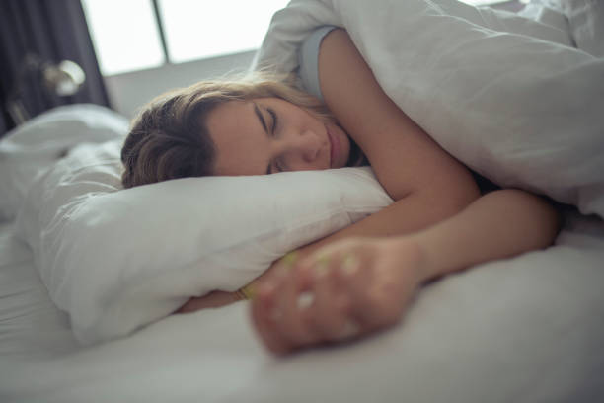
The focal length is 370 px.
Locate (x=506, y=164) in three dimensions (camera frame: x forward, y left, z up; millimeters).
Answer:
(491, -271, 49)

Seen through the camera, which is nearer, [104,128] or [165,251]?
[165,251]

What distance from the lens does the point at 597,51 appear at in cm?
59

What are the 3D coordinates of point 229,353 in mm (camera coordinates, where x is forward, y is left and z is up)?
(390, 76, -159)

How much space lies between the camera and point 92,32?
226 centimetres

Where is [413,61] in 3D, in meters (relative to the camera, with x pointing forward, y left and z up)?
(0.57, -0.17, 0.21)

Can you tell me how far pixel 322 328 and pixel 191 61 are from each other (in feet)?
7.57

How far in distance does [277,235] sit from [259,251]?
0.11 ft

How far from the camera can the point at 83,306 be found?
45 cm

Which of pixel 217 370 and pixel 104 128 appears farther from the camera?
pixel 104 128

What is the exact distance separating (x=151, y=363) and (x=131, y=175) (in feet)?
1.32

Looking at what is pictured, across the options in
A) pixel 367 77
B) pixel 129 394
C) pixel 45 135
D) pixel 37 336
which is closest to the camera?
pixel 129 394

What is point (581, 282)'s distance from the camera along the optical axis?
37 centimetres

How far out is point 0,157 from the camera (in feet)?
4.16

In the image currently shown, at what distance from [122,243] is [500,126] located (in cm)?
51

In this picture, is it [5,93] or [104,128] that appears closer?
[104,128]

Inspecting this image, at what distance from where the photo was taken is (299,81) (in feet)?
2.75

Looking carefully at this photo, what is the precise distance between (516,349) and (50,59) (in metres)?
2.67

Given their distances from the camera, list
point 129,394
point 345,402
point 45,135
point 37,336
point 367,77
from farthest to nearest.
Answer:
point 45,135
point 367,77
point 37,336
point 129,394
point 345,402

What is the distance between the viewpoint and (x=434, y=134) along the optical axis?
1.86ft

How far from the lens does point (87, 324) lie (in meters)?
0.46

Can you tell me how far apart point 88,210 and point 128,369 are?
252 mm

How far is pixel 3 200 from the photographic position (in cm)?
124
